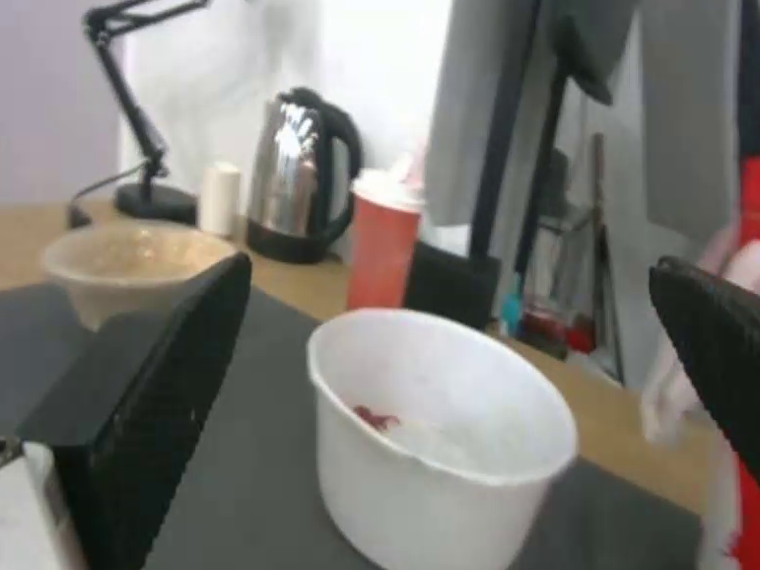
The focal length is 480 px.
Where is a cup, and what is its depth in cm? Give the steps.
Pixel: (389, 204)
Edges: (354, 239), (415, 241)
Apparent size = sqrt((415 - 354)**2 + (241 - 239)**2) = 61 px
Actual size ~ 7.0 cm
Depth = focal length * actual size / apparent size = 480 * 7.0 / 61 = 55.1 cm
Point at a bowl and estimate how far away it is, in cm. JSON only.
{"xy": [446, 439], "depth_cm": 51.7}
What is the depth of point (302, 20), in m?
0.977
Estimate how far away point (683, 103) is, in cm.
152.5
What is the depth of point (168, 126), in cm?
117.8
